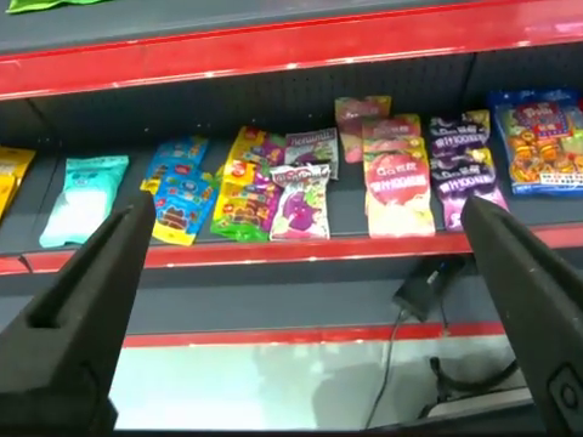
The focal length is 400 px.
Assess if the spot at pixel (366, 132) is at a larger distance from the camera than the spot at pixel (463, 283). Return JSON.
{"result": false}
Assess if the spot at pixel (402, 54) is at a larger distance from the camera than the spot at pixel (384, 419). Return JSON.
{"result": false}
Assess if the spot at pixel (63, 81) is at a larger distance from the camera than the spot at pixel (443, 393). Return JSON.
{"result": false}
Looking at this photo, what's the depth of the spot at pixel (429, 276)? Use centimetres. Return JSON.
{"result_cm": 98.2}
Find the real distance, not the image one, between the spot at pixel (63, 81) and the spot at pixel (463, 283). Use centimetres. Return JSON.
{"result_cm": 95.9}
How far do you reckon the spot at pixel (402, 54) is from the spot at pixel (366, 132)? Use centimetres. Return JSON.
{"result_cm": 41.3}
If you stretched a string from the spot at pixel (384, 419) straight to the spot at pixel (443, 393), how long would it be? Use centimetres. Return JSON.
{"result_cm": 15.6}
